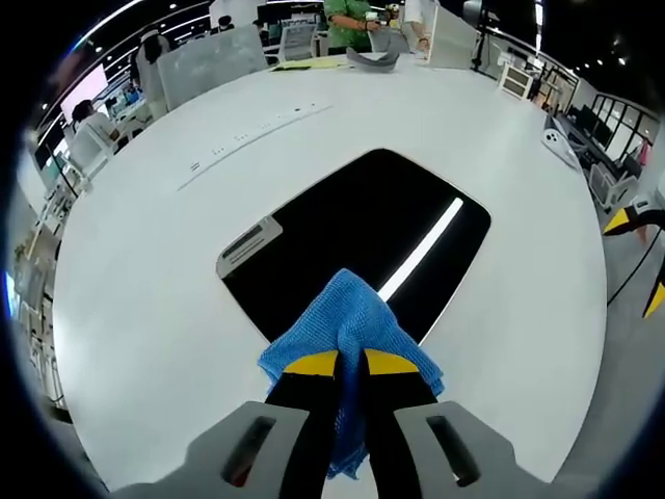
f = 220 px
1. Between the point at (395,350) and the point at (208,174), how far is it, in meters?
About 0.295 m apart.
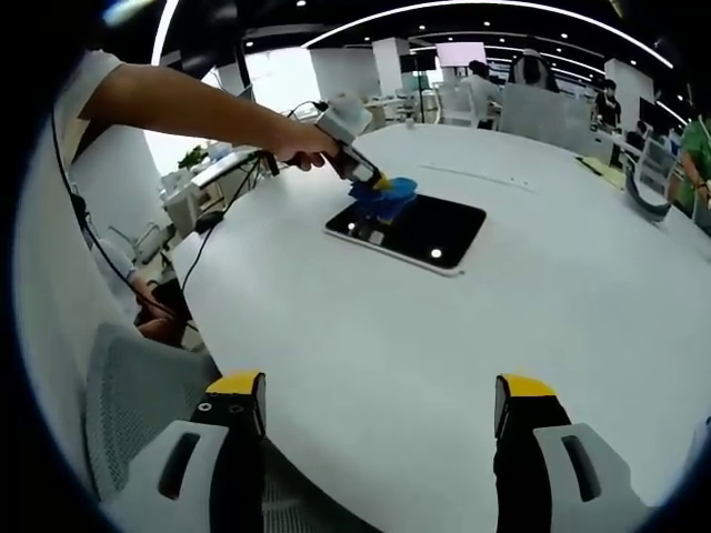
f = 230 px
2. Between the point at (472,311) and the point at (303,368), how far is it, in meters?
About 0.180 m apart.
